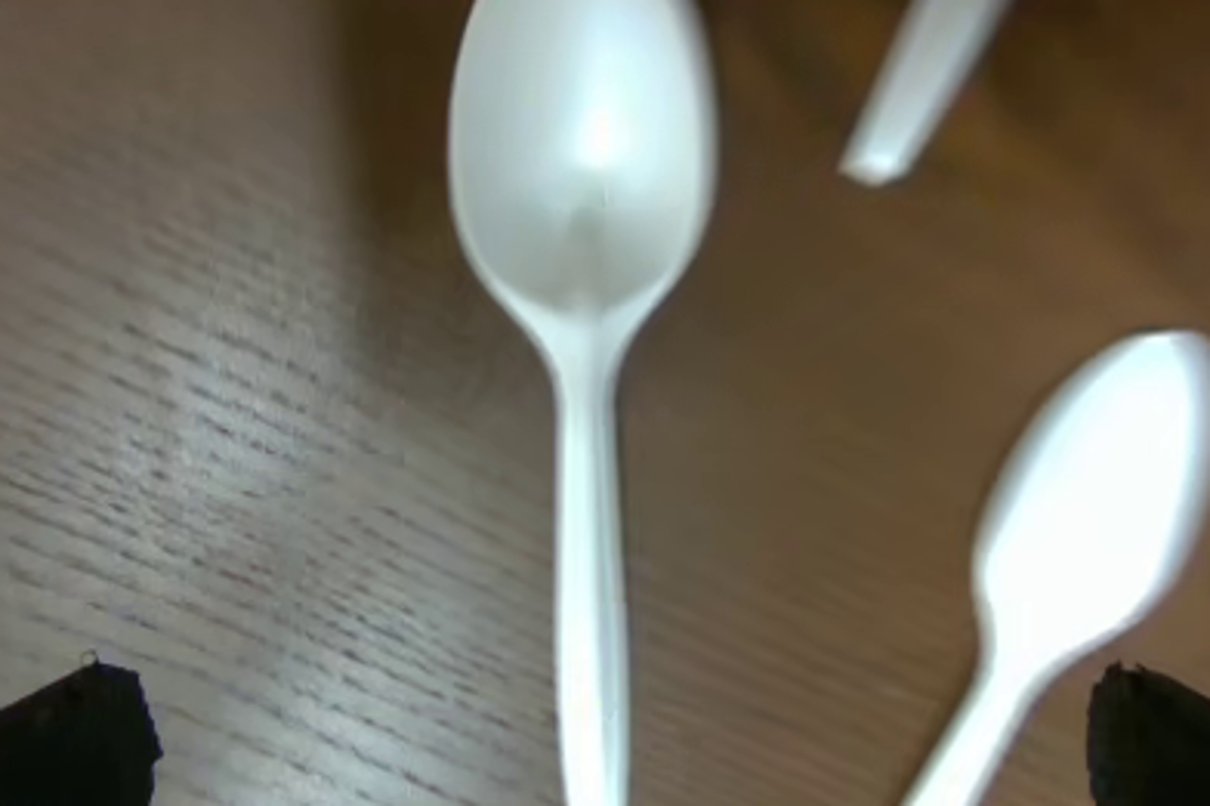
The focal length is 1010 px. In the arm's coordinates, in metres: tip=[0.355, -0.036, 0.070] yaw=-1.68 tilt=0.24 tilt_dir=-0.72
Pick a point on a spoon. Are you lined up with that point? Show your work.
Spoon: at (584, 134)
Where the gripper would land: (539, 452)
Error right in the image ≈ 0.006 m
Error up in the image ≈ 0.053 m
Image right, in the arm's axes = (cos(yaw), sin(yaw)) = (cos(-1.68), sin(-1.68)) = (-0.109, -0.994)
Image up, in the arm's axes = (-sin(yaw), cos(yaw)) = (0.994, -0.109)
Move = error right · image right + error up · image up = 0.006 · (-0.109, -0.994) + 0.053 · (0.994, -0.109) = (0.052, -0.012) m
New position = tip + move = (0.355, -0.036) + (0.052, -0.012) = (0.407, -0.048) m
Distance to move = √(0.052² + (-0.012)²) = 0.053 m
Lined up (within 0.02 m)? 0.053 ≥ 0.02, so no
